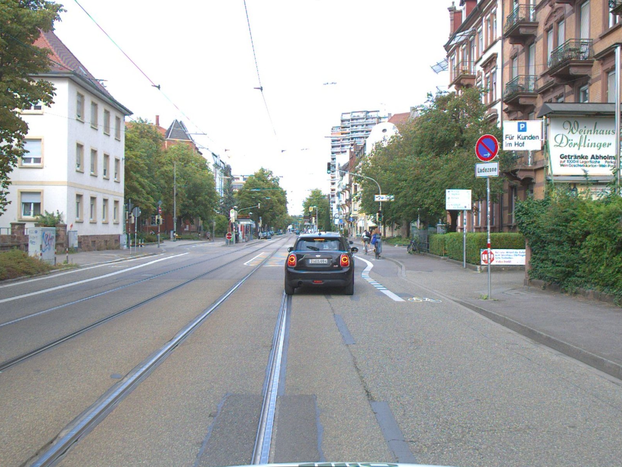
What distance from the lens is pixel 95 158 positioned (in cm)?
4260

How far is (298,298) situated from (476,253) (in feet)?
36.1

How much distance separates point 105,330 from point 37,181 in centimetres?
3075

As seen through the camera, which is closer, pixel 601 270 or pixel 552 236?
pixel 601 270

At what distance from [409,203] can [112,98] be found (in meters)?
26.1

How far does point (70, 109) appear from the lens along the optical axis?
37661mm

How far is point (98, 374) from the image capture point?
21.7ft

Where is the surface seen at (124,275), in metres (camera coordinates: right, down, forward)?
(-6.49, 1.39, 21.85)

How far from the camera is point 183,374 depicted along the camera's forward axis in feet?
22.1

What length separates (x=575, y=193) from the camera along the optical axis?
1398 cm

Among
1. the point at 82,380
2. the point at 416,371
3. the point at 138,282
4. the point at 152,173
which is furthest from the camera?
the point at 152,173

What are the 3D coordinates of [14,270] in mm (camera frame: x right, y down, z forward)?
(-9301, 1108, 19758)

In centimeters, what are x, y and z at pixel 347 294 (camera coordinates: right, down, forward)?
(90, 142, 1541)

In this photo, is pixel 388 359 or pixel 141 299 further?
pixel 141 299

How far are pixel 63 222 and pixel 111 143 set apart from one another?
1033cm

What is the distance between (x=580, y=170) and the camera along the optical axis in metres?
16.8

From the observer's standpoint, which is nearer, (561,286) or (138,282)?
(561,286)

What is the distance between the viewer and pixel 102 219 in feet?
144

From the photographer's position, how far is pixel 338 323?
1052cm

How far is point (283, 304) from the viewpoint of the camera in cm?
1325

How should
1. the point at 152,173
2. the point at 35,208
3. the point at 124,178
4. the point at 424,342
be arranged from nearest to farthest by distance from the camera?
the point at 424,342 → the point at 35,208 → the point at 124,178 → the point at 152,173

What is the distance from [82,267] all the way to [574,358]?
22.2m

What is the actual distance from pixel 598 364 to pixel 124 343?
6.15m
